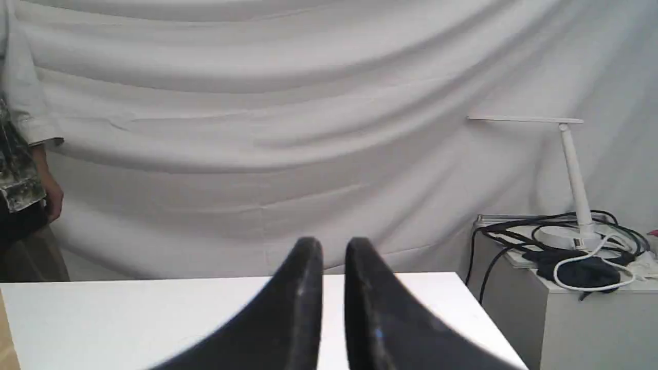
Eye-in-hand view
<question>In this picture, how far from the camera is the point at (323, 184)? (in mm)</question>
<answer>1111</answer>
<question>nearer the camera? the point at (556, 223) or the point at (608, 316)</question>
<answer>point at (608, 316)</answer>
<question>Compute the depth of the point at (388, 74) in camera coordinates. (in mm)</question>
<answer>1056</answer>
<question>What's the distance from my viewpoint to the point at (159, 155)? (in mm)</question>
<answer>1018</answer>
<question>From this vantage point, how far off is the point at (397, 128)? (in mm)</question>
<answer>1108</answer>
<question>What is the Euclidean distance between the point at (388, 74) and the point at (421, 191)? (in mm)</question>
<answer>318</answer>
